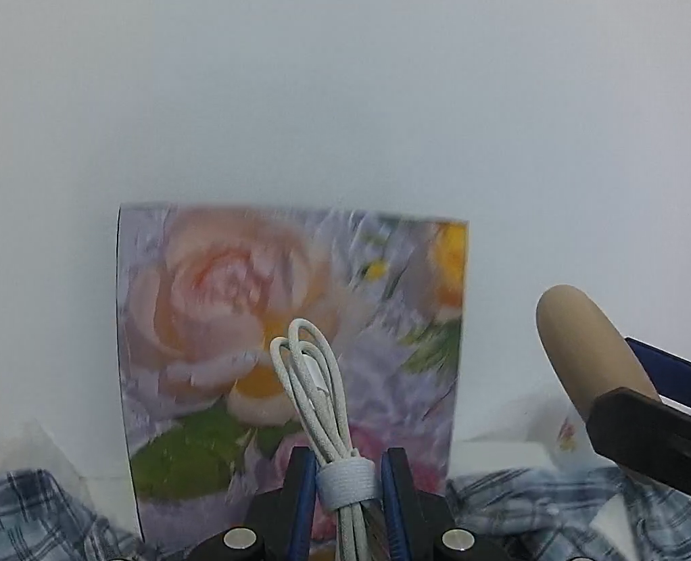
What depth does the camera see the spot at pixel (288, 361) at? 13.3 centimeters
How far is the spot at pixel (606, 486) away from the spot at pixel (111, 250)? 60.3 centimeters
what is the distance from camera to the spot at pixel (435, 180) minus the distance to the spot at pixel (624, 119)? -6.4 centimeters
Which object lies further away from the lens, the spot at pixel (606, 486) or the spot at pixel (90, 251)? The spot at pixel (606, 486)
